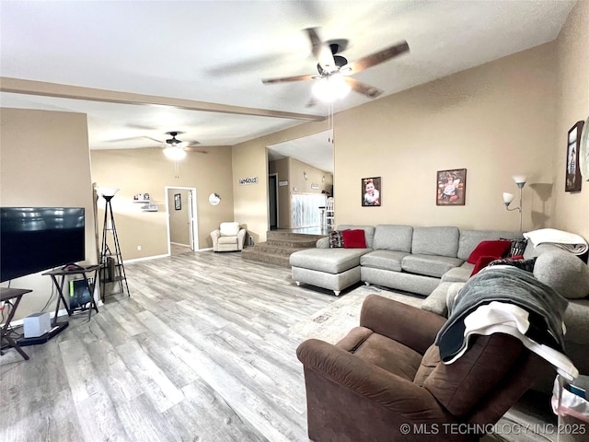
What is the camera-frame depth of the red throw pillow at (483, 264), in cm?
264.5
